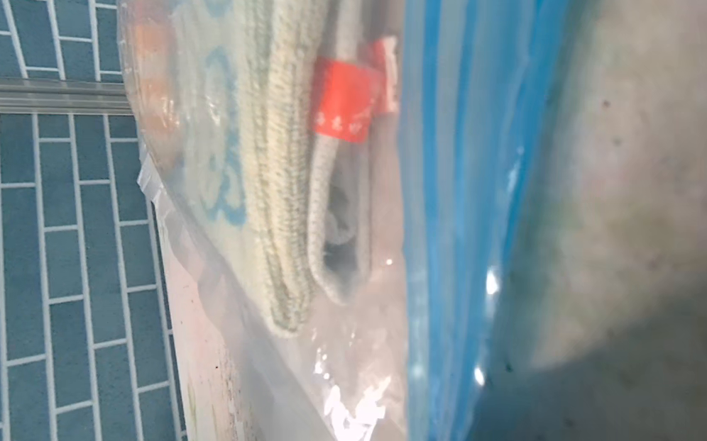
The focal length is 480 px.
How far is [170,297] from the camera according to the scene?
0.612m

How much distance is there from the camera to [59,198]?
0.716 metres

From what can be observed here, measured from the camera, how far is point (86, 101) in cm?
76.6

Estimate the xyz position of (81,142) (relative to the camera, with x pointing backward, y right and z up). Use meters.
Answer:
(-0.756, -0.378, 0.105)

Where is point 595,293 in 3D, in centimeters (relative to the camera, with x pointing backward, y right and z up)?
(-6.5, 3.5, -1.0)

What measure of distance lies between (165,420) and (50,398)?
4.92 inches

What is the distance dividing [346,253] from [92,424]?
24.43 inches

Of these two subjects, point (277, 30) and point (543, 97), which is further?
point (277, 30)

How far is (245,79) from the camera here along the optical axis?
0.456 feet

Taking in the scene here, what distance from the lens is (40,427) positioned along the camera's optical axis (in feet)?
2.004

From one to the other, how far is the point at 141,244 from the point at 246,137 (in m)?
0.641

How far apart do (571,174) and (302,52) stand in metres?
0.073

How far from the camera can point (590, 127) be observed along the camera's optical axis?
0.063 metres

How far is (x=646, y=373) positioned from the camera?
2.32 inches

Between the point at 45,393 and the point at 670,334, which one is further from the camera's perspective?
the point at 45,393

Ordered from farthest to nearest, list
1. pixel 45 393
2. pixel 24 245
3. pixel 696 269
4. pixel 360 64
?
pixel 24 245, pixel 45 393, pixel 360 64, pixel 696 269

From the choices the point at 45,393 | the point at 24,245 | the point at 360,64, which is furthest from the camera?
the point at 24,245

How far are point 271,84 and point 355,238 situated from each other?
4.3 centimetres

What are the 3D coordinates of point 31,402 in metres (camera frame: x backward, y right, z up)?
(-0.619, -0.359, -0.193)

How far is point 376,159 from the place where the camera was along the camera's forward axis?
0.111 meters

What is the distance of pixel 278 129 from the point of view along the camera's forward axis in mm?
126

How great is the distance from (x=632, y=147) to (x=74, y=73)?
2.740ft
